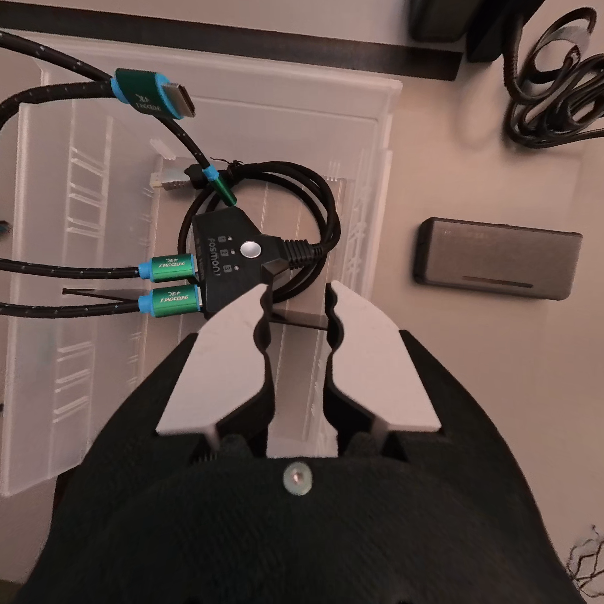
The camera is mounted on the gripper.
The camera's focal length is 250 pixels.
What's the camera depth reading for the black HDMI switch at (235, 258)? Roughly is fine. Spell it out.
seventeen centimetres
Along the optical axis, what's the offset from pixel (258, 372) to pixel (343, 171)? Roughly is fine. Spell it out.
fifteen centimetres
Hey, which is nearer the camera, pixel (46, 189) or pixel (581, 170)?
pixel (46, 189)
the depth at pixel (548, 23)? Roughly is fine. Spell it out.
twenty-two centimetres
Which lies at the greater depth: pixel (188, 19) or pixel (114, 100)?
pixel (188, 19)
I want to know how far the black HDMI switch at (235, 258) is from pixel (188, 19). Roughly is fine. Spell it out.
twenty-five centimetres
